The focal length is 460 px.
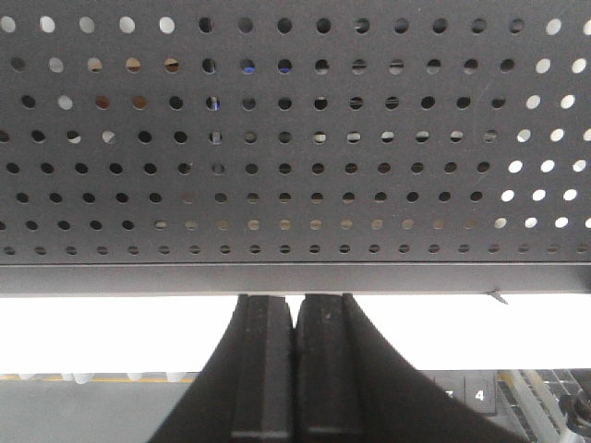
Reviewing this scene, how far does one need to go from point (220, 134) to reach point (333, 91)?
5.6 centimetres

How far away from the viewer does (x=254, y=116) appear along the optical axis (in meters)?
0.206

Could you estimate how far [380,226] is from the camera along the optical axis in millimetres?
236

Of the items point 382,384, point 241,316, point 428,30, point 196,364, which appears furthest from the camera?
point 196,364

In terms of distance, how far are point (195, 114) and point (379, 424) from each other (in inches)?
6.65

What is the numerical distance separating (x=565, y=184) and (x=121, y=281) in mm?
233

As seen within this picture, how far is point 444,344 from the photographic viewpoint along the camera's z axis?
9.52 inches

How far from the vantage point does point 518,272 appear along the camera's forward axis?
0.250 m

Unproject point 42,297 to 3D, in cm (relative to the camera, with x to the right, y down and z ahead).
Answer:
(-13.8, 5.0, 25.2)

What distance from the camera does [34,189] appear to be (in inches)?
8.71

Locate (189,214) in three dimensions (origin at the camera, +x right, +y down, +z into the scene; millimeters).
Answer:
(-53, 4, 229)

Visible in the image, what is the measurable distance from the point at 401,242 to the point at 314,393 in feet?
0.566

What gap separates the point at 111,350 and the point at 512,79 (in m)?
0.233

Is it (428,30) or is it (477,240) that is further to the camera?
(477,240)

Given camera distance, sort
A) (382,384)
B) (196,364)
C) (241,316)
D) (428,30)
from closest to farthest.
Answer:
1. (382,384)
2. (241,316)
3. (428,30)
4. (196,364)

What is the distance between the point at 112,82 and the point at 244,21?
2.51 inches

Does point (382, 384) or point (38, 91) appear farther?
point (38, 91)

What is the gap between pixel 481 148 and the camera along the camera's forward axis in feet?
0.701

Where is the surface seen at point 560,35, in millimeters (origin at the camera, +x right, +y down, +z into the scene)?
(110, -71, 192)

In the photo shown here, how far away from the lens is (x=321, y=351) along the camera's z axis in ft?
0.286

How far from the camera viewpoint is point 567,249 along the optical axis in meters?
0.244

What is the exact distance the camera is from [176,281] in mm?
251
